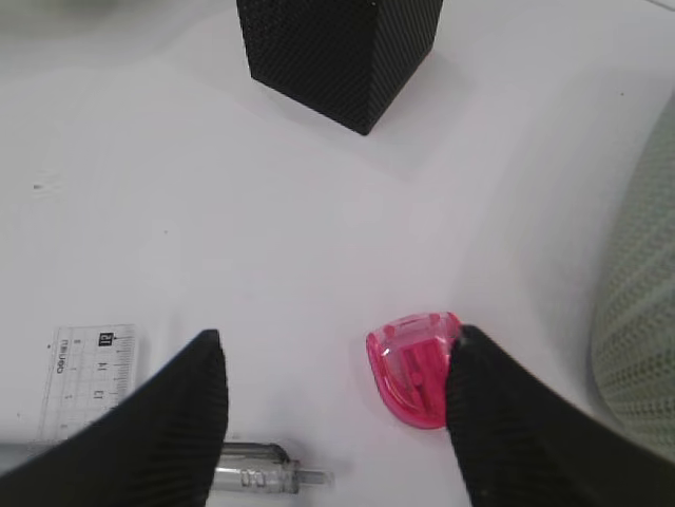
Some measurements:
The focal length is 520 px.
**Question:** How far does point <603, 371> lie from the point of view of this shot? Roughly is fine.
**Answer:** 19 cm

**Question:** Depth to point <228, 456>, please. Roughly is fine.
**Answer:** 18 cm

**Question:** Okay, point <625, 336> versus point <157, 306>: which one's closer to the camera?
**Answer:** Point <625, 336>

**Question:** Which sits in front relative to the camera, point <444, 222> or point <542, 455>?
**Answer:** Point <542, 455>

